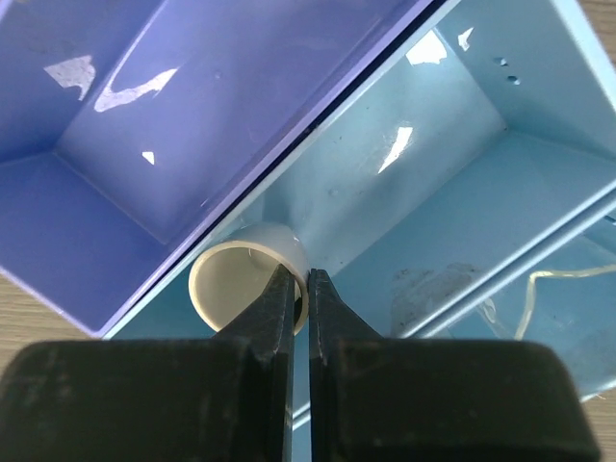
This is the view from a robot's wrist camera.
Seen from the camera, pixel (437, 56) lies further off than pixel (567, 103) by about 4.2 cm.
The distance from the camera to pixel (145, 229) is 18.5 cm.
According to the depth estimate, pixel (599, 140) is 11.7 cm from the camera.
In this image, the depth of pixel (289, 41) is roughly 15.5 cm.
